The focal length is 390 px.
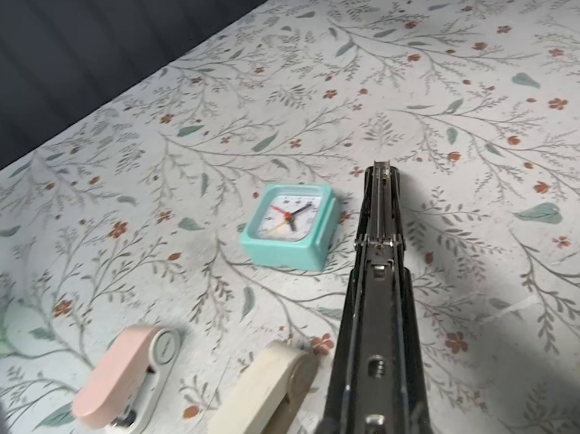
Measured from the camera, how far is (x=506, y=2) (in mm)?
444

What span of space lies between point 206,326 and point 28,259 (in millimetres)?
225

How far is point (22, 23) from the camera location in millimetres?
570

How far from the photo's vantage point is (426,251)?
0.278 meters

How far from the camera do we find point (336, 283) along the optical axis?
0.957ft

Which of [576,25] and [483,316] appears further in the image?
[576,25]

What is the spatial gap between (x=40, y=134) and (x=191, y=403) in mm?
496

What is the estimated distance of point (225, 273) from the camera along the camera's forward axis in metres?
0.336

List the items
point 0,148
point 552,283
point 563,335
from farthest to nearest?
point 0,148 → point 552,283 → point 563,335

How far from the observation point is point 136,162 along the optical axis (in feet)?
1.598

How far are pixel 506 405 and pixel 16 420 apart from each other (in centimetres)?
32.9

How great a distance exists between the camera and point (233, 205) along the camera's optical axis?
38.5 cm

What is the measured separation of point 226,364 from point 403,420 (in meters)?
0.223

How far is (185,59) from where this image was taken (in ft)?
2.038

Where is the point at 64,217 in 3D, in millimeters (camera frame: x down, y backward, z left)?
(1, -462, 222)

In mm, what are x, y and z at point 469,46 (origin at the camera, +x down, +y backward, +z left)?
(-182, -414, -202)

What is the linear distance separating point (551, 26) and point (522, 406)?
0.391m

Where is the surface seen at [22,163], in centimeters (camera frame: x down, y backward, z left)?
(-6.2, -57.0, 31.8)

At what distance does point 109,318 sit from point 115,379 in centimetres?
9.6

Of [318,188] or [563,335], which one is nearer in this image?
[563,335]

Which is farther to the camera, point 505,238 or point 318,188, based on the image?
point 318,188

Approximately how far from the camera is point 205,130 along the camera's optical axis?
1.578 feet

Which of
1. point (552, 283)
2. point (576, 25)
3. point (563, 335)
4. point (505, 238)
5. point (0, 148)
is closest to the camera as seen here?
point (563, 335)
